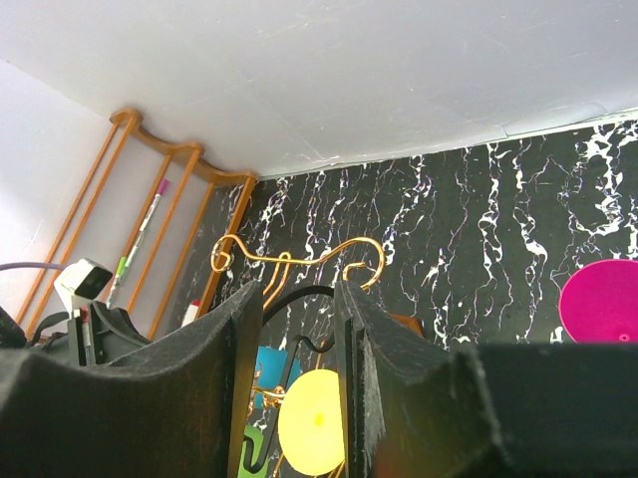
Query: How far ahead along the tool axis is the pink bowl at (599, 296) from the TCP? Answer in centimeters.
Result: 8.9
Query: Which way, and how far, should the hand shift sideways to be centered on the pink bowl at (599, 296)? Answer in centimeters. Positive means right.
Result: 24.8
